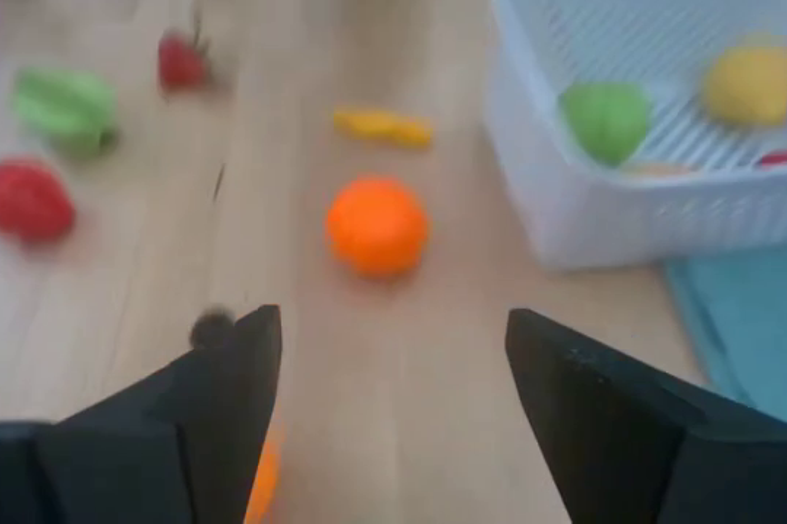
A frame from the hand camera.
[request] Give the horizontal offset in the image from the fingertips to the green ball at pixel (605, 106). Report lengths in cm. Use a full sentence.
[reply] The lateral move that lines the hand up with the green ball at pixel (605, 106) is 12.9 cm to the right.
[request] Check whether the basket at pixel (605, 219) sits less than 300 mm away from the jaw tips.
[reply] Yes
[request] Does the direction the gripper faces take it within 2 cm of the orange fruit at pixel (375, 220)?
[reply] Yes
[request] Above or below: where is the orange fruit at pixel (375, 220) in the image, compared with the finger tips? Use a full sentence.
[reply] In the image, the orange fruit at pixel (375, 220) is above the finger tips.
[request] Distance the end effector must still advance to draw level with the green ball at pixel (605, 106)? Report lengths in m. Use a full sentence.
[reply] The approach depth from the fingertips to the green ball at pixel (605, 106) is about 0.175 m.
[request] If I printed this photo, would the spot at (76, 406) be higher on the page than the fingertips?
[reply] No.
